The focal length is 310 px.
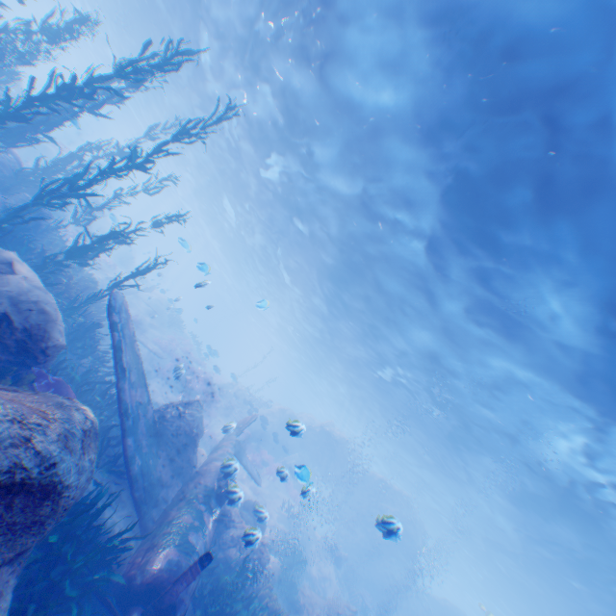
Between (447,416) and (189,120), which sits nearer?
(189,120)

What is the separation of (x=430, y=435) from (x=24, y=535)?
24.4 meters

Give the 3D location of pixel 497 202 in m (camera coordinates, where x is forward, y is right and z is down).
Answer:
(9.20, 5.65, -3.15)

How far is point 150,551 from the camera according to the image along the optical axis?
6250 millimetres

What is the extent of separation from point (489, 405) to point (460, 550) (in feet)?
104

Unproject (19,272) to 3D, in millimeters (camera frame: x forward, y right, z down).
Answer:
(5523, -5170, -630)

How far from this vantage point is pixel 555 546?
17.9 m

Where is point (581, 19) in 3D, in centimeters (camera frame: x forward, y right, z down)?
(590, 524, -552)

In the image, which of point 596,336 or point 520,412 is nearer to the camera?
point 596,336

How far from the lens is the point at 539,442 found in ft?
45.4

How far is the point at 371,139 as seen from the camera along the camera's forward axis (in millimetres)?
11602

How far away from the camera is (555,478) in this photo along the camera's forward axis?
567 inches

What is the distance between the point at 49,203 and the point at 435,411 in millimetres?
21690

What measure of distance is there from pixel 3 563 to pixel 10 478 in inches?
57.2

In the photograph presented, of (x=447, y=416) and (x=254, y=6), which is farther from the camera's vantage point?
(x=447, y=416)

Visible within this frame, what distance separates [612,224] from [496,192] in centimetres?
282

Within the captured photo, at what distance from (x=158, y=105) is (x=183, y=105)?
7770 mm

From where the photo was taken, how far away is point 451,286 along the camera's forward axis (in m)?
12.6

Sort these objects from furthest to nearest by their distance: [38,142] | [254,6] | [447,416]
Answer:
[447,416]
[254,6]
[38,142]

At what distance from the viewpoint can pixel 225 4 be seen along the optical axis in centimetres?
1377

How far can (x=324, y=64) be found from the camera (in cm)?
1131

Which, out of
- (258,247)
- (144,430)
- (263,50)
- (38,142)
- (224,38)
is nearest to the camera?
(144,430)

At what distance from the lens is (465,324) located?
13.3 meters
